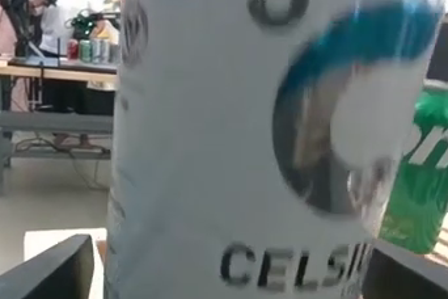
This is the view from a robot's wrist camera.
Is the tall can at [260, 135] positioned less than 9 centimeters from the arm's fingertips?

yes

